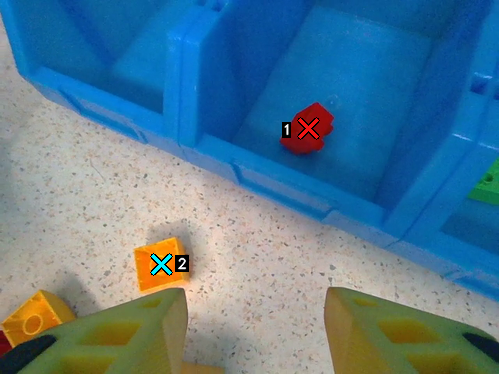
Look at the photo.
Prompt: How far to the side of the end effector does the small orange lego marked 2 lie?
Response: 65 millimeters to the left

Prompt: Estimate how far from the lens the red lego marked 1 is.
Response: 229 millimeters

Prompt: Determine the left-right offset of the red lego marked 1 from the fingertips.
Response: 41 millimeters to the right

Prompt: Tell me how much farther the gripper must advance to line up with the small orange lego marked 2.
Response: 102 millimeters

